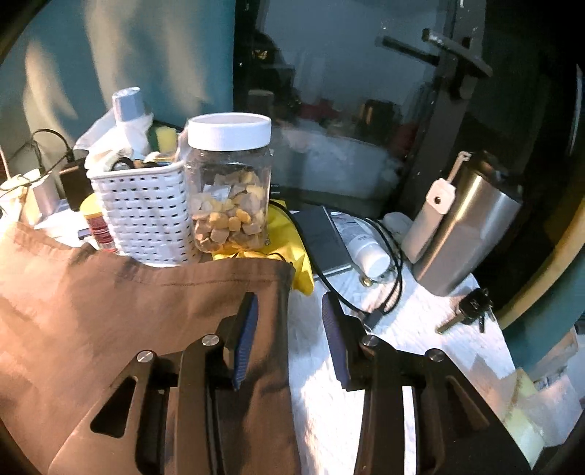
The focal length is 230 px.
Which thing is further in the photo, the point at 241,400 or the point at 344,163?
the point at 344,163

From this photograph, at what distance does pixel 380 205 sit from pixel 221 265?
304mm

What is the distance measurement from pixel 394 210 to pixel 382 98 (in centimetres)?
19.1

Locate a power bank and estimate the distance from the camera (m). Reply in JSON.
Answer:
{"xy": [324, 238], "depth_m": 0.244}

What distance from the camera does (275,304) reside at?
16.4cm

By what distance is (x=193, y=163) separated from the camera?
14.9 centimetres

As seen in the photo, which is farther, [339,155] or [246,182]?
[339,155]

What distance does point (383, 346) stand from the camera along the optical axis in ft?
0.236

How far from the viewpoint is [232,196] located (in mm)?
169

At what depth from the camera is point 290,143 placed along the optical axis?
1.114ft

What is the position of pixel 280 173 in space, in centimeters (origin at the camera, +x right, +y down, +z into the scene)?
(-1.5, -11.0, 36.8)

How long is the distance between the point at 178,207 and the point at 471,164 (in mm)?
262

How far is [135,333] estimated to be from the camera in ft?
0.469

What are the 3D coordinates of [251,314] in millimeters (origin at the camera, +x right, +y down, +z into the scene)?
(-18, 35, 101)

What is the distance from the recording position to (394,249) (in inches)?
10.54

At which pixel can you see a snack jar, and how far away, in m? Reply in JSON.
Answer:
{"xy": [230, 190], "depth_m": 0.166}

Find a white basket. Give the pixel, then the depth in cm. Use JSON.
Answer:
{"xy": [146, 219], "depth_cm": 16.8}

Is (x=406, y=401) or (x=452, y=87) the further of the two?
(x=452, y=87)

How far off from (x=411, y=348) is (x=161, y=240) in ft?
0.847

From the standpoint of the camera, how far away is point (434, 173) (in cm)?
28.9
